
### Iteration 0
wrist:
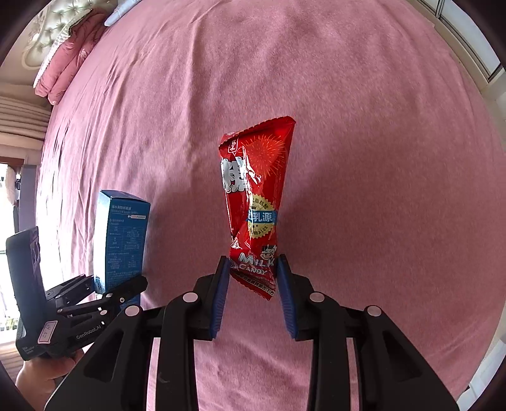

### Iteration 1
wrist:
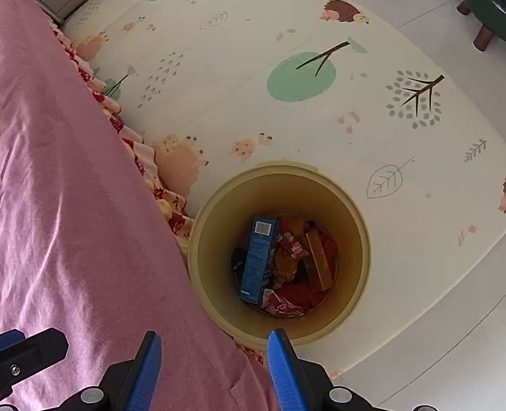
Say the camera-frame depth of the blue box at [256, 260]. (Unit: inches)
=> Around 24.6 inches.
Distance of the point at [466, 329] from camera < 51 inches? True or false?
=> True.
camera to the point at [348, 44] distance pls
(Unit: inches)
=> Around 32.1 inches.

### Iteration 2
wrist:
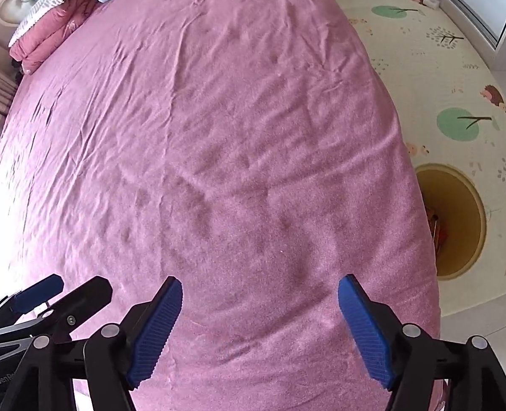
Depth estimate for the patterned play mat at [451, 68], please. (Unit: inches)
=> Around 31.5 inches.
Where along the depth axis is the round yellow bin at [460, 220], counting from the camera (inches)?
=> Around 22.0 inches.
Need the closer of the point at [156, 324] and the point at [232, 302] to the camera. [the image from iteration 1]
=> The point at [156, 324].

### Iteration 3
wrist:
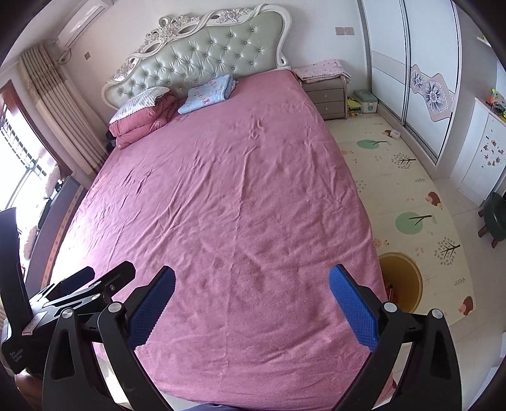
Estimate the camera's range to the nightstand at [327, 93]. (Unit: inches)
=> Around 55.1 inches.
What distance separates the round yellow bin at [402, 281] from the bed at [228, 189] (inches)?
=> Around 33.7 inches.

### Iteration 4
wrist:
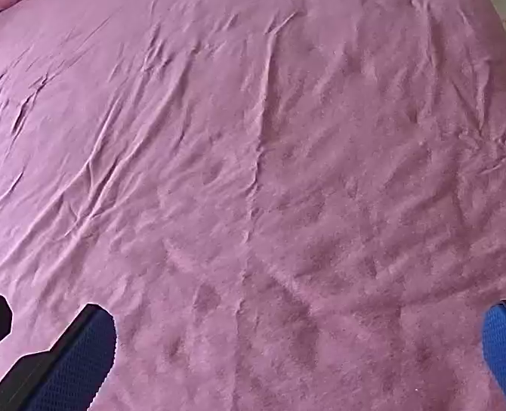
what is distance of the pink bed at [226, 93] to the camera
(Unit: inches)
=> Around 28.4 inches.
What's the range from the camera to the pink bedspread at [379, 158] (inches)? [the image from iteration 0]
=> Around 4.6 inches.
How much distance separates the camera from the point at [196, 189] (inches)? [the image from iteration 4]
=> Around 25.4 inches.
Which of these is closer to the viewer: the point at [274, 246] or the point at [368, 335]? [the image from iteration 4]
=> The point at [368, 335].
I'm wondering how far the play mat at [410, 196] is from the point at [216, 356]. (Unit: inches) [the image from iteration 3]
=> Around 53.7 inches.
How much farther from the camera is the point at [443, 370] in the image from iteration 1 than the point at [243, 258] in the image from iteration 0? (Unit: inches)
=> 18.6 inches.
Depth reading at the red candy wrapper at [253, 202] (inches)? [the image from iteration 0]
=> Around 4.1 inches.
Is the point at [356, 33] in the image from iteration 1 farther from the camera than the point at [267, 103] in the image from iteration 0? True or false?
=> True.
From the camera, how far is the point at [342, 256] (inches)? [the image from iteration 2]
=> Around 12.1 inches.
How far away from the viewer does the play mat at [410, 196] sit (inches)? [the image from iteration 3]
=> Around 37.9 inches.
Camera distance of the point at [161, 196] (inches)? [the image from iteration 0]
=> Around 7.4 inches.
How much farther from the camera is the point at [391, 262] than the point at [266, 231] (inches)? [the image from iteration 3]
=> Around 3.5 inches.
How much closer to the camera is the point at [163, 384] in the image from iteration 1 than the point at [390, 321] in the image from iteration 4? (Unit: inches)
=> 9.1 inches.
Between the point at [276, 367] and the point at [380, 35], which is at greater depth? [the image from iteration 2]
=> The point at [380, 35].
